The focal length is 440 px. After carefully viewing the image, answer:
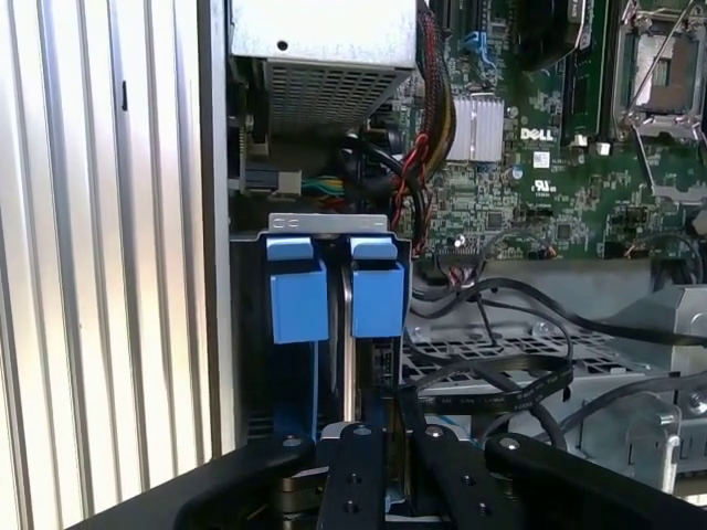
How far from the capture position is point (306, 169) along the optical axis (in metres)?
0.29

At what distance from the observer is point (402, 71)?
0.15 meters

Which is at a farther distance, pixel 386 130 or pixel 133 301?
pixel 133 301

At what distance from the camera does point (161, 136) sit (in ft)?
0.97

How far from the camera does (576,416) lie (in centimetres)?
24.4

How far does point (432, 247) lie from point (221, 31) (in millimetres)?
212

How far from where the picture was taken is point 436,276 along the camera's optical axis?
0.32 meters

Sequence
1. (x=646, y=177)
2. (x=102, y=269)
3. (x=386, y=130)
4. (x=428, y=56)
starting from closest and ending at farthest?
(x=428, y=56) → (x=386, y=130) → (x=102, y=269) → (x=646, y=177)

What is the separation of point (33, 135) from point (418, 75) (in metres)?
0.25

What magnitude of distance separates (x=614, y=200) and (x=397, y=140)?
0.635 feet

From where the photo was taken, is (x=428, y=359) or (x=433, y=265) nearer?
(x=428, y=359)

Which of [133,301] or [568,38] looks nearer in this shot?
[568,38]

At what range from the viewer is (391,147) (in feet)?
0.87

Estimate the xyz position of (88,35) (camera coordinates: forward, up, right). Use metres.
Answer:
(0.278, 0.151, -0.170)

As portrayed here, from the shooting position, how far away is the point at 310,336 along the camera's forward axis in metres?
0.17

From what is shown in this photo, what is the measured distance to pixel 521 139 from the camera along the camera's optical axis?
0.32m

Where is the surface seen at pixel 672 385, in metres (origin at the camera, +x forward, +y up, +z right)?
(0.227, -0.061, 0.168)

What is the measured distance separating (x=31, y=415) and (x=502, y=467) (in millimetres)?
328

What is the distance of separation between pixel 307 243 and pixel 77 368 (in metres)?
0.24

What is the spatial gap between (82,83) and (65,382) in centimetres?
20.1

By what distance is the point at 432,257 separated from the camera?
31.2 cm

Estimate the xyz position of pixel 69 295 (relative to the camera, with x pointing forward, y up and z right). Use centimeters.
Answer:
(29.4, -1.7, -19.2)

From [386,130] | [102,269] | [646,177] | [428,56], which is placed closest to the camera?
[428,56]
